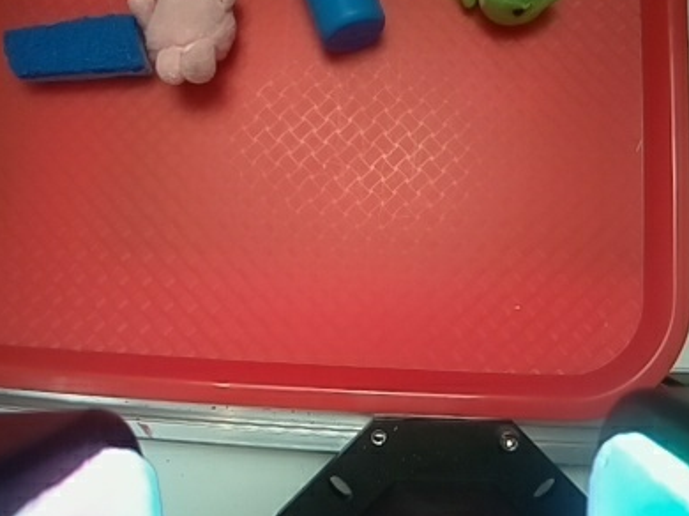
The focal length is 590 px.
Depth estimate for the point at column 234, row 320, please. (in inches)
11.2
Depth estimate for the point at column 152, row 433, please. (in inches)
11.5
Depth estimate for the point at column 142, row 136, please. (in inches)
11.5
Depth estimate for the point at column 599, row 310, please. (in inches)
11.0
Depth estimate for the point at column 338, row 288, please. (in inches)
11.2
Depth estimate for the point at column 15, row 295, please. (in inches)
11.4
